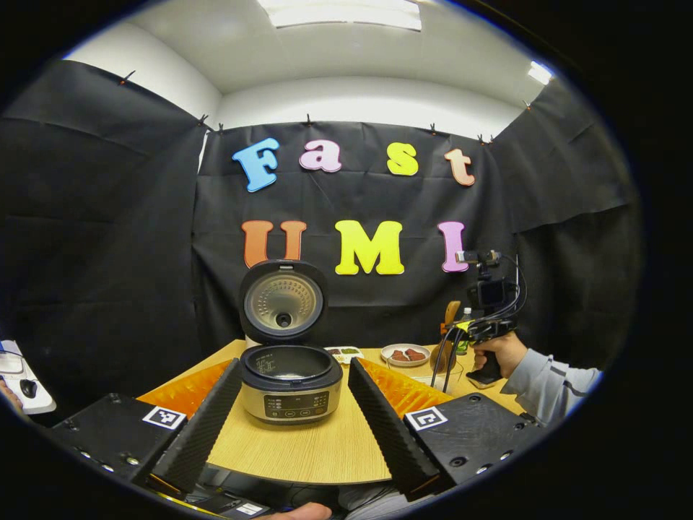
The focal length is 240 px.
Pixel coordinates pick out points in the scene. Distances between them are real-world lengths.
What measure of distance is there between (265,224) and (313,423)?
0.953 m

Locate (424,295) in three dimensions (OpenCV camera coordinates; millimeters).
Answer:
(387, 194, 1078)

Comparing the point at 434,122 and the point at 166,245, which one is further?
the point at 434,122

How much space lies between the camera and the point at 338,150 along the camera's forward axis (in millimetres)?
1131

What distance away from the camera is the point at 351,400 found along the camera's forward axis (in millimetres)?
497

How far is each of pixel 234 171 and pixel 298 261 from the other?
887 mm

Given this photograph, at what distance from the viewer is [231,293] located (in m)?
0.967

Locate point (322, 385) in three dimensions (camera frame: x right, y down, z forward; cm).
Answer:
(-3.6, 27.5, 38.4)

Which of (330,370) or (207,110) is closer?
(330,370)

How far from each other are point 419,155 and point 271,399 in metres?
1.410

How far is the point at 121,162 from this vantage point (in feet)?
1.646

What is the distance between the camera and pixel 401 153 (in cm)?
116.3

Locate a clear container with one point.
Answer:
(435, 372)

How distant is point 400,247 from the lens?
1.114 metres

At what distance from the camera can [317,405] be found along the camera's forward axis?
1.236 feet

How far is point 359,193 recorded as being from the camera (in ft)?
3.662

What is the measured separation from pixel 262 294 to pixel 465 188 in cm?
123.2
